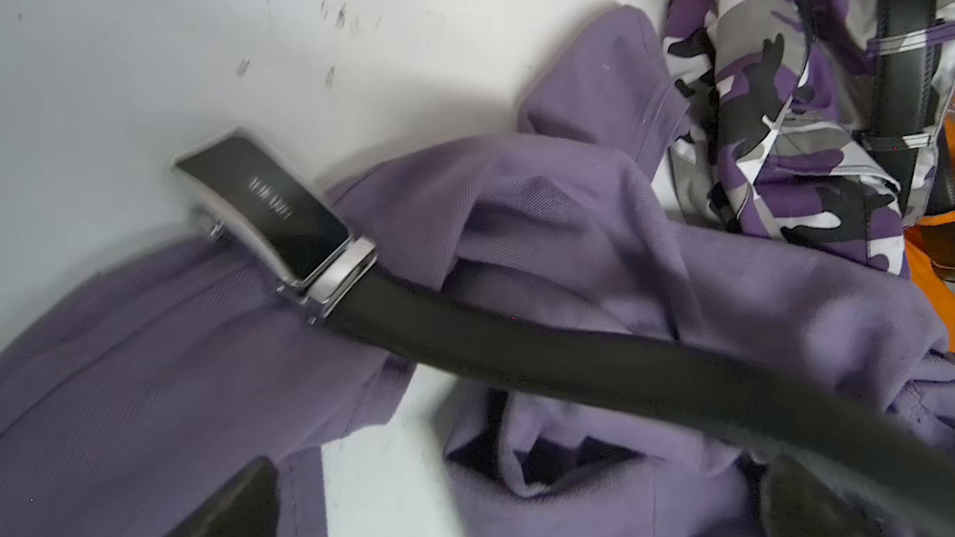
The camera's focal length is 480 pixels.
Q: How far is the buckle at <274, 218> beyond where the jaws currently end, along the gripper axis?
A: About 95 mm, forward only.
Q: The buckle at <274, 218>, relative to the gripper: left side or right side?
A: From what I can see, left.
